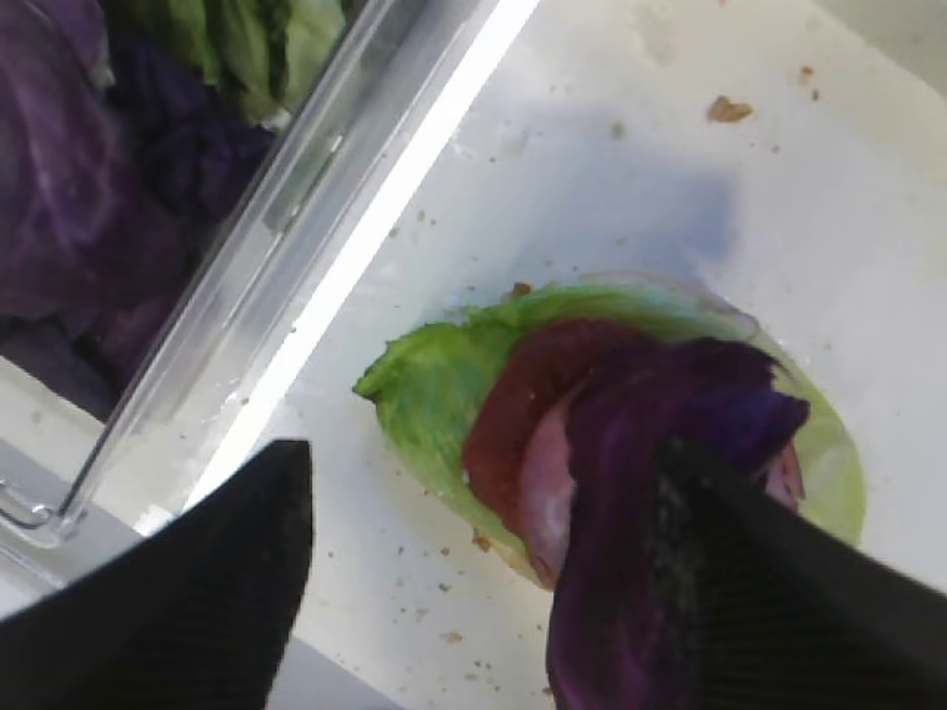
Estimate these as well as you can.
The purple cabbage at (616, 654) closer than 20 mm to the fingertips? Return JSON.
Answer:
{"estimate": false}
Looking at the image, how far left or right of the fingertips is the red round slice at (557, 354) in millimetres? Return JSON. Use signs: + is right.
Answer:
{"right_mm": 19}
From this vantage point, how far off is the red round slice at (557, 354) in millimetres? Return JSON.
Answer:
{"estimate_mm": 175}
